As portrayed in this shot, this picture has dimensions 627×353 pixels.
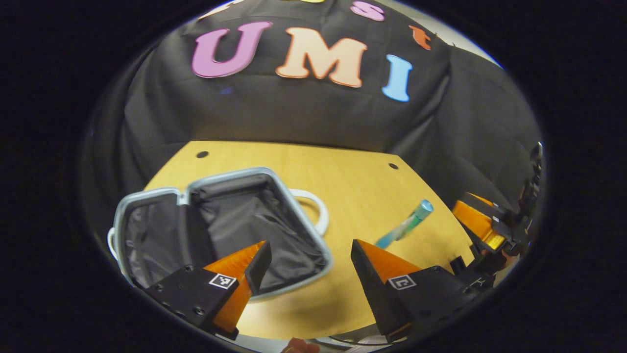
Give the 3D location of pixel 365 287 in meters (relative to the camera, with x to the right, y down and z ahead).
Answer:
(0.037, 0.087, 0.082)

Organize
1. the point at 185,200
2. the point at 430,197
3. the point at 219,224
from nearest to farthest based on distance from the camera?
the point at 185,200
the point at 219,224
the point at 430,197

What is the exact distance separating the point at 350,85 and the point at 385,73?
200mm

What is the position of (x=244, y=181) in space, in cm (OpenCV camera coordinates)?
(-16.7, 0.5, 35.1)

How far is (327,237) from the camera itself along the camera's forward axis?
0.33 metres

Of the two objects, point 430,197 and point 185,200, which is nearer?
point 185,200

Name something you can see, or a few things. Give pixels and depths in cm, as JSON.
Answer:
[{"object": "open suitcase", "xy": [215, 235], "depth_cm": 24.8}]

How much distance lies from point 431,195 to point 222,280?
0.76 metres

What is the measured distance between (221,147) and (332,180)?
19.07 inches

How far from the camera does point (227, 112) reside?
50.8 centimetres

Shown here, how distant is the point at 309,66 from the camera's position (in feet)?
1.44

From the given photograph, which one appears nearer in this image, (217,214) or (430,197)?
(217,214)

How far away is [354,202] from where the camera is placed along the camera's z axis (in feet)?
1.47

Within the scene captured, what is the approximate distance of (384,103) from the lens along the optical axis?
0.59 metres

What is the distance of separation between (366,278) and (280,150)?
607 millimetres

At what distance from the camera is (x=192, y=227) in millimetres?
203

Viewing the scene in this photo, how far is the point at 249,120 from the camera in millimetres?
560

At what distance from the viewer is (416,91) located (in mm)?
561
